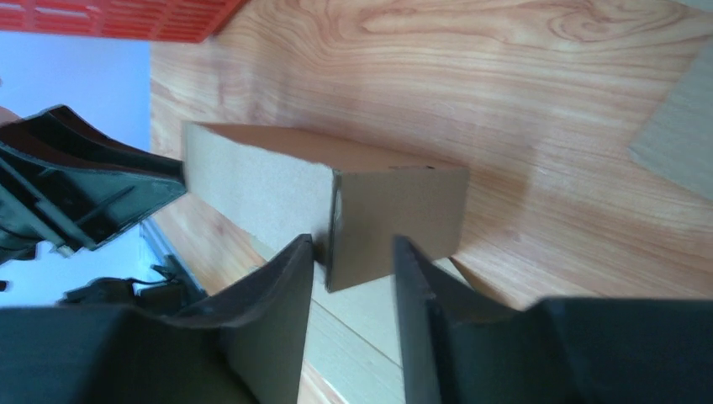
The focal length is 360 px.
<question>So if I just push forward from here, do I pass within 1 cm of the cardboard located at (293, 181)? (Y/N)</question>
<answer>N.</answer>
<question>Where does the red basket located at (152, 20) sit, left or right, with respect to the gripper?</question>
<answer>left</answer>
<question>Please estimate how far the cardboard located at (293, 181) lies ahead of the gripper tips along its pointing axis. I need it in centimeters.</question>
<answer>2.3</answer>
